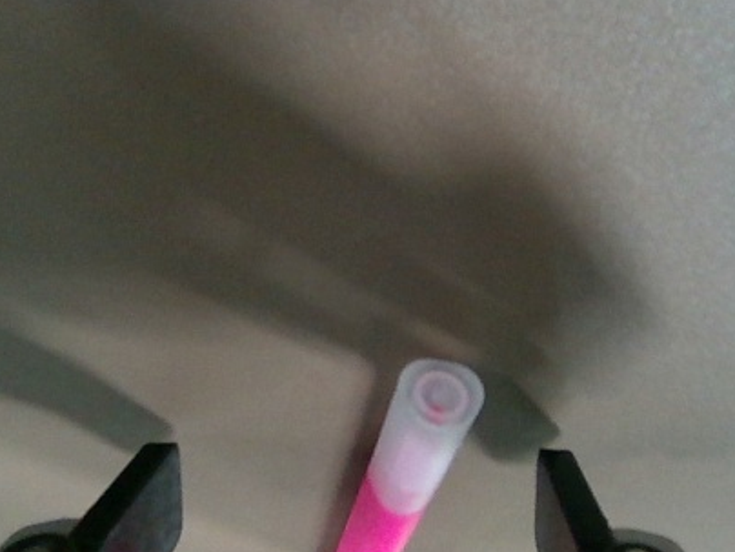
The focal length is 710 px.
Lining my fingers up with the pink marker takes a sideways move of 16 millimeters right.
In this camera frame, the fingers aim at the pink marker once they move up.
